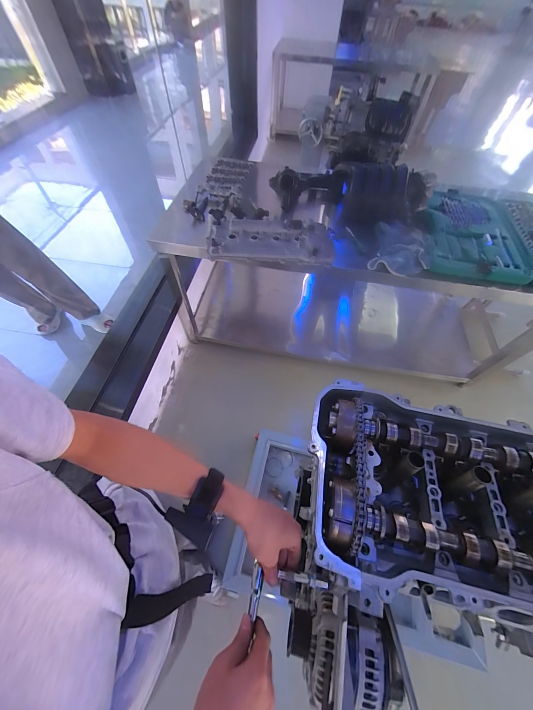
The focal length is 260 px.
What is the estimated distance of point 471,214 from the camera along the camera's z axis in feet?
3.606

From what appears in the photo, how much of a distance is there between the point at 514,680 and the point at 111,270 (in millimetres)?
3522

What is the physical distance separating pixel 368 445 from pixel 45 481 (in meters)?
0.422

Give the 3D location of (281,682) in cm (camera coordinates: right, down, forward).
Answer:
(9.8, 220.3, 175.2)

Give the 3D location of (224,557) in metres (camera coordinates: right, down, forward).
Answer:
(-0.175, 0.853, 1.099)

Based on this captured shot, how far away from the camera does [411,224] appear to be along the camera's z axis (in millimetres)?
1045

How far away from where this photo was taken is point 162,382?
138.8 centimetres

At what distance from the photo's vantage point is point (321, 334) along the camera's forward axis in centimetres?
169.8

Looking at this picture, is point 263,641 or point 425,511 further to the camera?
point 425,511

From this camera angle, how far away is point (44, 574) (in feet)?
0.732

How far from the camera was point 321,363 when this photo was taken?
158.4 centimetres

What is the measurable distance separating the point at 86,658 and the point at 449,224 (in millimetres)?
1486

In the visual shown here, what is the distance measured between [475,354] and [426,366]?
0.262 meters

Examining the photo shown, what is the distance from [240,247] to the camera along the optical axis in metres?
1.005

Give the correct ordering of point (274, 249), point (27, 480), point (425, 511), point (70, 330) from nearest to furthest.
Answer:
1. point (27, 480)
2. point (425, 511)
3. point (274, 249)
4. point (70, 330)

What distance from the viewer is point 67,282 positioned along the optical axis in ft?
5.013

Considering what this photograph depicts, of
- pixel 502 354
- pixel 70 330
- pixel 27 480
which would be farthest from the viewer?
pixel 70 330

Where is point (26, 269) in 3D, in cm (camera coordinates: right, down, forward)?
(-124.7, -44.4, 135.3)

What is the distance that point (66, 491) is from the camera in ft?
0.963

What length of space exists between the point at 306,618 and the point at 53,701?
1.075ft

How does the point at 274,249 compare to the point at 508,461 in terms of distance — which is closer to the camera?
the point at 508,461

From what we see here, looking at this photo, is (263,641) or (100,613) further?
(263,641)

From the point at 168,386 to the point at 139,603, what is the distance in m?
1.164
